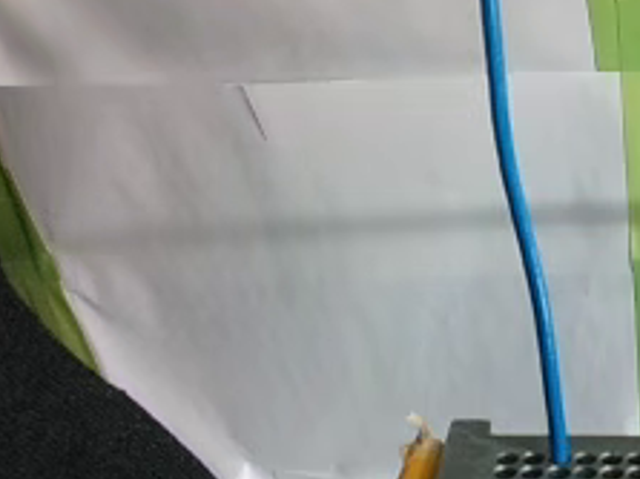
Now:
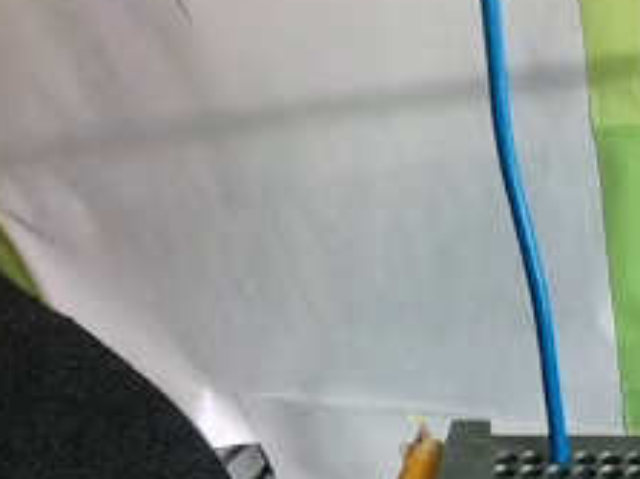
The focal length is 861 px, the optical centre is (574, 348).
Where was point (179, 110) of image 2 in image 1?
[247, 214]
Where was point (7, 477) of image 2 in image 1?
out of view
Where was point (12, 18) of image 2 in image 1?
[99, 121]
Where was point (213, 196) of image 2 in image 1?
[271, 292]
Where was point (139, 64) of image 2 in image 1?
[214, 172]
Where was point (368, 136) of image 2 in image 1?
[421, 250]
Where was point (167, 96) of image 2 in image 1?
[238, 201]
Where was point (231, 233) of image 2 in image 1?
[284, 326]
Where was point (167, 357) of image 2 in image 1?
[212, 432]
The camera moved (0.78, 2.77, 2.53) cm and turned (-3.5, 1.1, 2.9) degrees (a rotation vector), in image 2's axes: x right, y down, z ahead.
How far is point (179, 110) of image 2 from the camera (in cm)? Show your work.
Match in image 1: (247, 214)
Lens distortion: small
Corrected for the turn = (247, 214) rotated by (3.5, -1.1, -2.9) degrees = (216, 176)
Disparity in y = 176 - 110 = 66 px
Pixels from centre = 176 - 348 = -172 px
Depth = (focal length * move down - pixels from centre * move ahead) / disparity = (861 * 2.77 - (-172) * 2.53) / 66 = (2384.97 - (-435.16)) / 66 = 2820.13 / 66 = 42.7 cm
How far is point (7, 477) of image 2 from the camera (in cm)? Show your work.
Match in image 1: out of view, so can't triangulate
Estimated depth ≈ 46.3 cm
